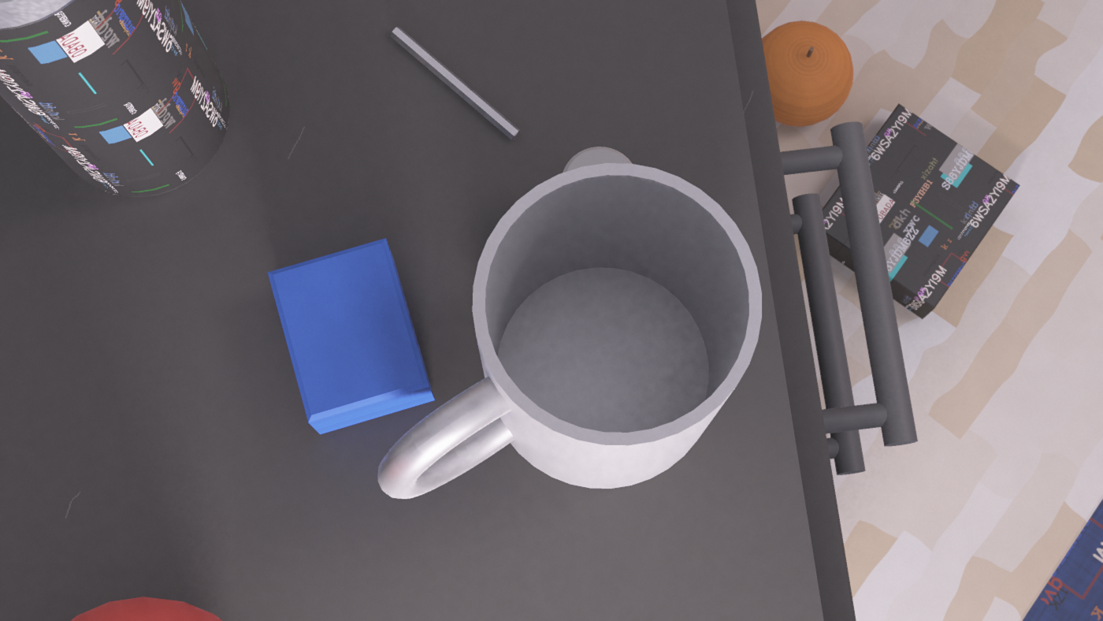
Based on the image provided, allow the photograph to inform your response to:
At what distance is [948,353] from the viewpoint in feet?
2.89

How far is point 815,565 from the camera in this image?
1.441 ft

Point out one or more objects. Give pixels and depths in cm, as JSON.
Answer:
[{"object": "box", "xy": [923, 208], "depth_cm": 86.9}]

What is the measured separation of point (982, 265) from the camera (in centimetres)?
89.2

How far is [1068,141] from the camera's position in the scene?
2.982 ft

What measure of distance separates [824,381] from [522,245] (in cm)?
22.1

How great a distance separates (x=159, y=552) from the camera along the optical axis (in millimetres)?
439

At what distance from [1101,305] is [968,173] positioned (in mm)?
111

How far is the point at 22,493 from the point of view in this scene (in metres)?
0.44

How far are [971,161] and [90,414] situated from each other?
58.0 centimetres

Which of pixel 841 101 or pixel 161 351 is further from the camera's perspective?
pixel 841 101

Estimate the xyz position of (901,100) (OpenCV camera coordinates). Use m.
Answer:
(0.209, -0.125, 0.914)

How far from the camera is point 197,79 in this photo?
1.386ft

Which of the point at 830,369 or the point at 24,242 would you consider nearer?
the point at 24,242

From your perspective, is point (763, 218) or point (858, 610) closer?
point (763, 218)

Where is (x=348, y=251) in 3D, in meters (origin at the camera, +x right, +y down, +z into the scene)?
(-0.057, -0.017, 0.432)

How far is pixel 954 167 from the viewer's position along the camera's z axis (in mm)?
874

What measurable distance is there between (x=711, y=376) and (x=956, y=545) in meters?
0.47
